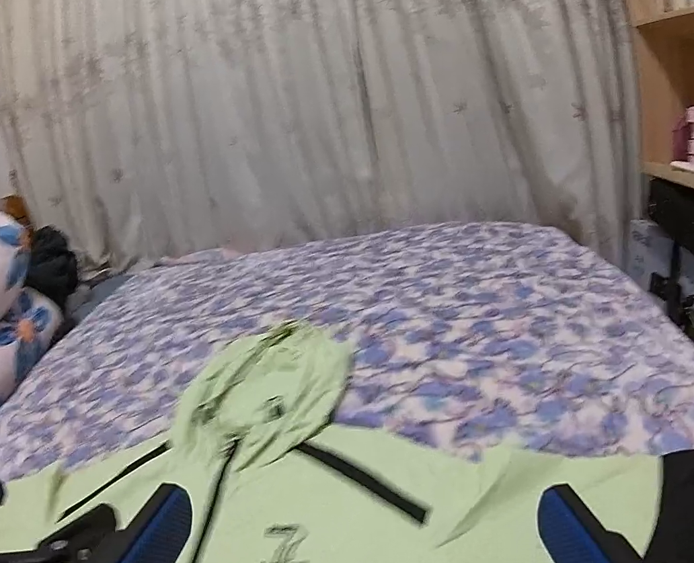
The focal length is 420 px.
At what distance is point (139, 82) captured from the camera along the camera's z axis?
1.240 m

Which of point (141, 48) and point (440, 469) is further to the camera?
point (141, 48)

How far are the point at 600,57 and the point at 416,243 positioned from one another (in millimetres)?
871

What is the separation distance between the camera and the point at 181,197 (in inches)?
56.37

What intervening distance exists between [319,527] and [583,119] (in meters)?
1.243

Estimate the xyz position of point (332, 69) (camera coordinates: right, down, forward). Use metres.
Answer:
(-0.052, -0.694, 1.212)

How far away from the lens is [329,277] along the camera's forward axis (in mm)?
1003

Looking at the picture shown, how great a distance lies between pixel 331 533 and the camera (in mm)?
349

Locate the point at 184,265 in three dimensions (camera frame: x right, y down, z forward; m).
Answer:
(-0.570, -0.076, 1.382)

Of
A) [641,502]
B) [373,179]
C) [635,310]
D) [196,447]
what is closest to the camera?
[641,502]

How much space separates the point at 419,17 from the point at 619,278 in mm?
968

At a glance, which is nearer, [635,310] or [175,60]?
[635,310]

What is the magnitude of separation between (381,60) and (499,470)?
1.214 m

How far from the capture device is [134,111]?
1.277 m

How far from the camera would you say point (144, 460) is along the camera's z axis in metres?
0.479

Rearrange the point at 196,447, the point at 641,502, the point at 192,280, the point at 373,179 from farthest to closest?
the point at 373,179, the point at 192,280, the point at 196,447, the point at 641,502

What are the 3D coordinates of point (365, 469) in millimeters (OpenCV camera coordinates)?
(20, 209, 425)

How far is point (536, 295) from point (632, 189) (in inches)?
29.80

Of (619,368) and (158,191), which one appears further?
(158,191)

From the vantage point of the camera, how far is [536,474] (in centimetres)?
36.2

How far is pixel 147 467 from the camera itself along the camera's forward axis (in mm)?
463

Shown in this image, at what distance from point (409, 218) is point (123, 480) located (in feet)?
3.835

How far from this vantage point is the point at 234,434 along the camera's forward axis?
0.519m
